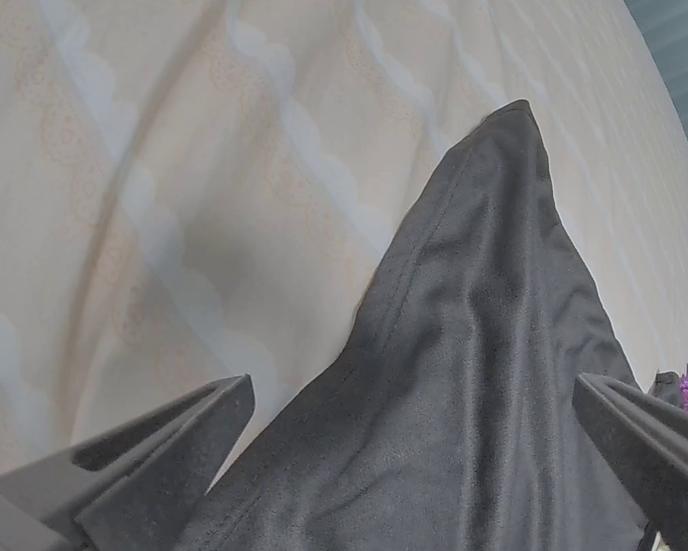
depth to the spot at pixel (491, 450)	17.6 cm
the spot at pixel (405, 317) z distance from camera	15.9 cm
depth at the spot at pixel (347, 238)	15.1 cm
